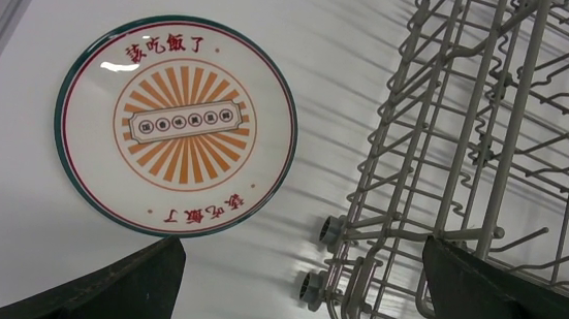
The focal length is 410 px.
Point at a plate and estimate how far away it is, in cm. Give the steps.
Location: (177, 126)
Edges: (55, 125), (295, 125)
Span in the image = 295 − 55 = 240 px
Actual span ≈ 20.4 cm
Depth = focal length × actual span / span in the image = 410 × 20.4 / 240 = 34.9 cm
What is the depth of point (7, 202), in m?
0.325
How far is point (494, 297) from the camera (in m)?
0.089
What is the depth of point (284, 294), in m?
0.365
